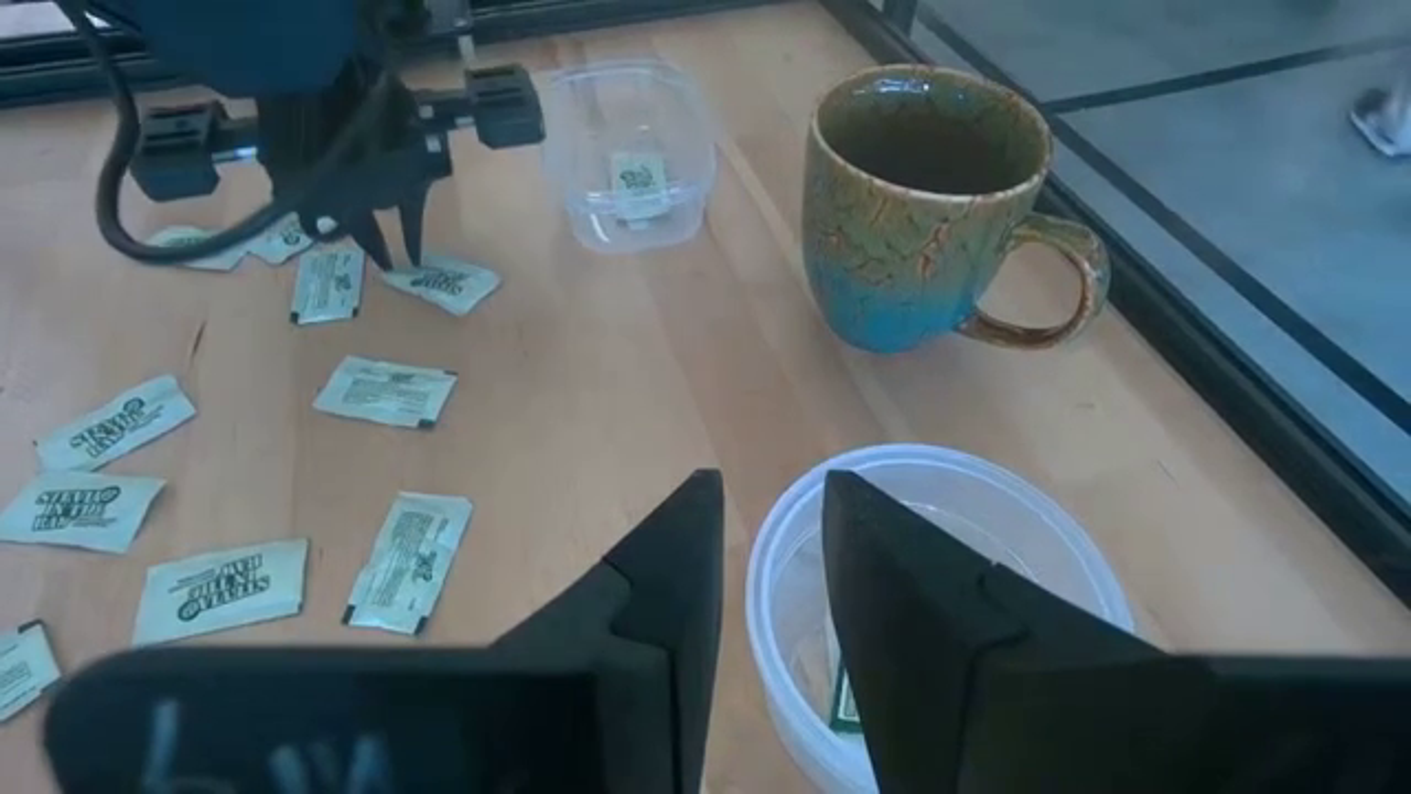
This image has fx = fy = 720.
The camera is 10.9 inches above the table.
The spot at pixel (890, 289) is 2.3 inches above the table.
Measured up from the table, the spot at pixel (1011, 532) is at 2.8 inches.
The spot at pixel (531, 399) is 0.0 inches above the table.
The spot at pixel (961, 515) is 2.5 inches above the table.
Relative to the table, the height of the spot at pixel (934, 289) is 2.4 inches.
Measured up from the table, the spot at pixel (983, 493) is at 3.1 inches.
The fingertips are 7.1 inches off the table.
